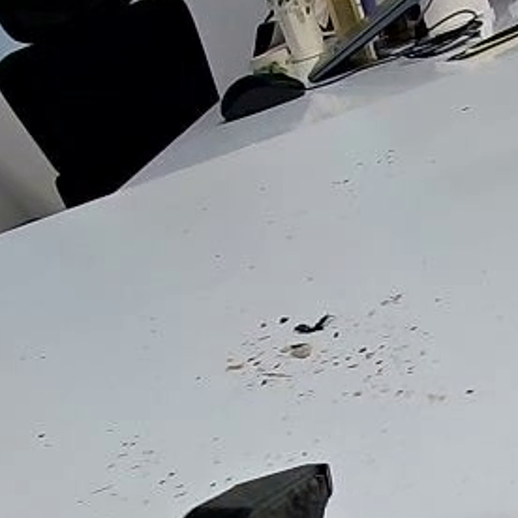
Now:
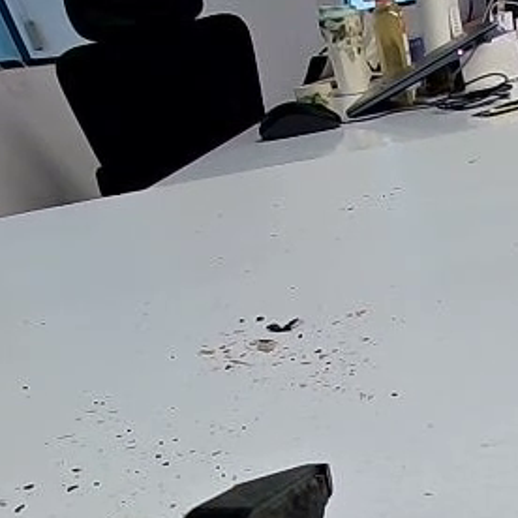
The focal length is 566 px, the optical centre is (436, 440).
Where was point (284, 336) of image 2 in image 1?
[318, 338]
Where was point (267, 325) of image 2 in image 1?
[294, 327]
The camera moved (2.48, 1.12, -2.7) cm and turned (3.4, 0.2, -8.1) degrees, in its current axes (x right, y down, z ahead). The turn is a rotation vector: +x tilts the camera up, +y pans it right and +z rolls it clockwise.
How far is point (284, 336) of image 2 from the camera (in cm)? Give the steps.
Match in image 1: (318, 338)
Lens distortion: small
Corrected for the turn = (318, 338) rotated by (-3.4, -0.2, 8.1) degrees = (330, 357)
Parallax in x = 330 - 284 = 46 px
Pixels from centre = 330 - 436 = -106 px
Depth = (focal length * move right - pixels from centre * move ahead) / parallax = (566 * 2.48 - (-106) * (-2.7)) / 46 = (1403.68 - 286.2) / 46 = 1117.48 / 46 = 24.3 cm
